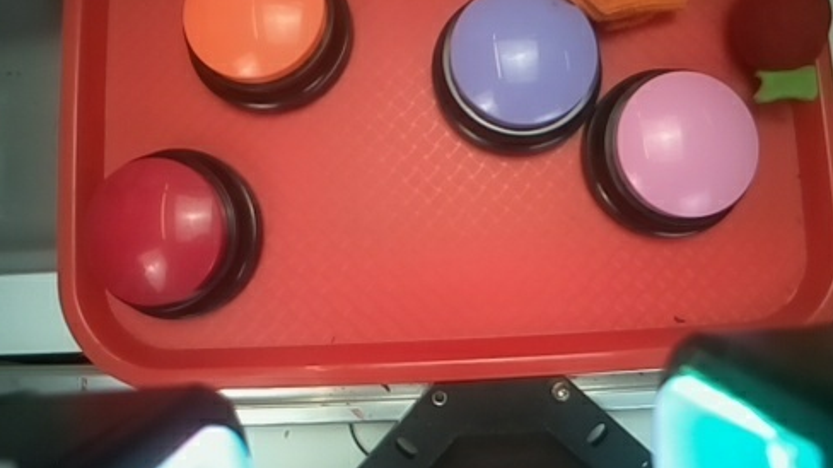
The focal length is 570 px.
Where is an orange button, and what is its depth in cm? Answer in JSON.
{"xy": [253, 7], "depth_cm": 27.3}
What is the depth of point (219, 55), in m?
0.274
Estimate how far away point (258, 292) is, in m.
0.292
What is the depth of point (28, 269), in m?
0.296
